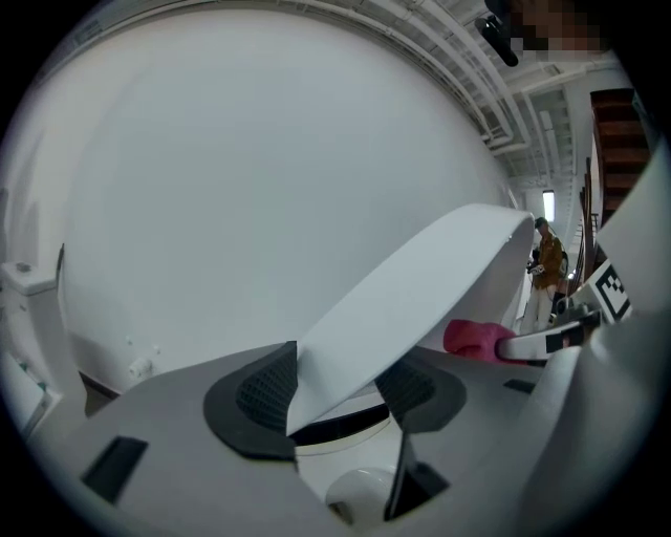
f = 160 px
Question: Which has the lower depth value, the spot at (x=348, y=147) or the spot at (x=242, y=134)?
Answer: The spot at (x=242, y=134).

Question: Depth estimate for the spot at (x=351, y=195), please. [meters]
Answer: 0.544 m.

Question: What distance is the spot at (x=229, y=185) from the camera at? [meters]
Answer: 0.391 m.

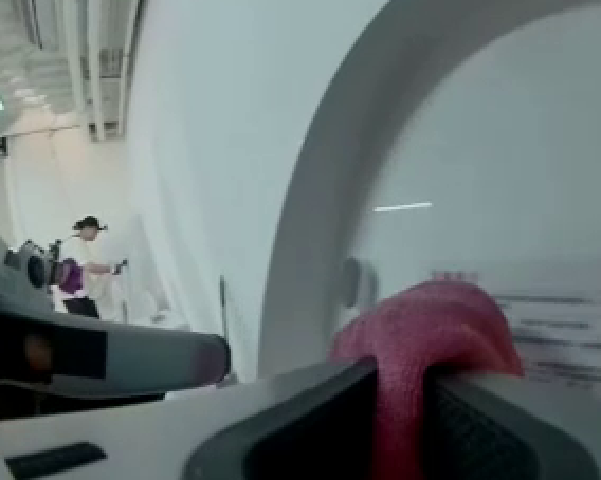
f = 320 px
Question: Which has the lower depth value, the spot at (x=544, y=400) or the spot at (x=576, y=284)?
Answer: The spot at (x=544, y=400).

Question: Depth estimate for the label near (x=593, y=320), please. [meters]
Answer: 0.106 m.

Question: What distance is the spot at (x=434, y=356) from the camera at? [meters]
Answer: 0.095 m.

